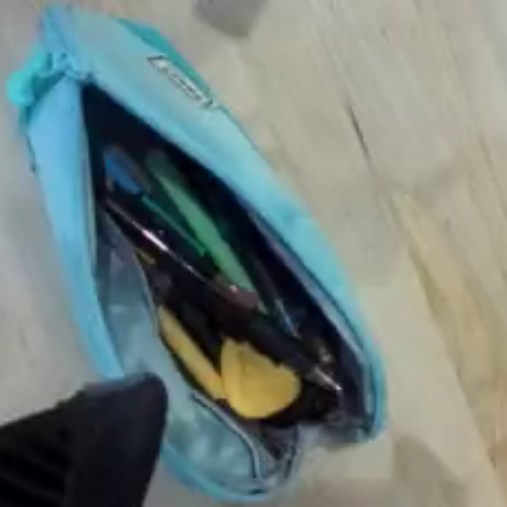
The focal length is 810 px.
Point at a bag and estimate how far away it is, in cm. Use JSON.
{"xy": [107, 87], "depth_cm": 30.6}
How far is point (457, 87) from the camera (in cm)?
44.6
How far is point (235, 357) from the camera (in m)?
0.37
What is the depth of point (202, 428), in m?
0.34
